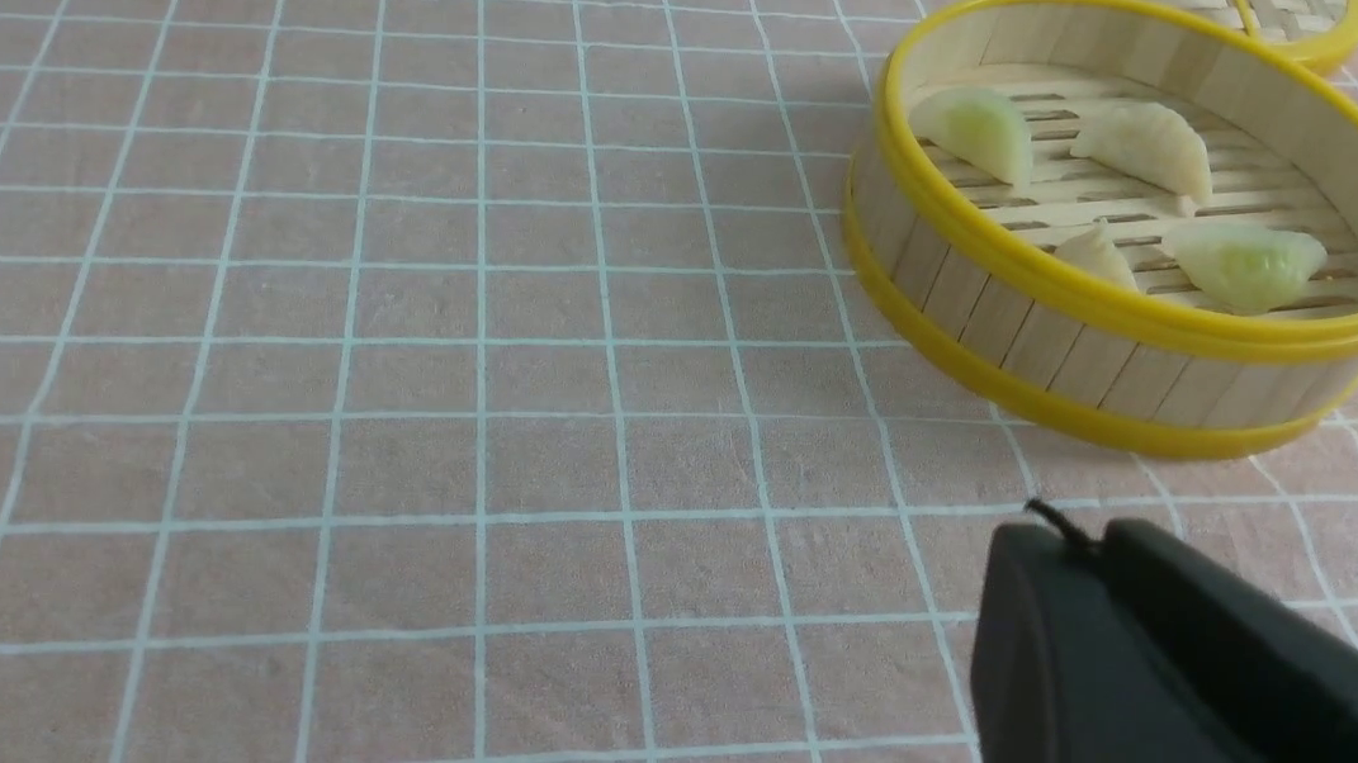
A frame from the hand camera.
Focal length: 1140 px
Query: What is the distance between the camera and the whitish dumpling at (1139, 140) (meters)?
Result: About 0.491 meters.
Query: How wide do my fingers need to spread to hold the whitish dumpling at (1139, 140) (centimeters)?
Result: About 3.1 centimeters.
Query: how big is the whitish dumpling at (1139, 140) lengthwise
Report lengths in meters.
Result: About 0.054 meters.
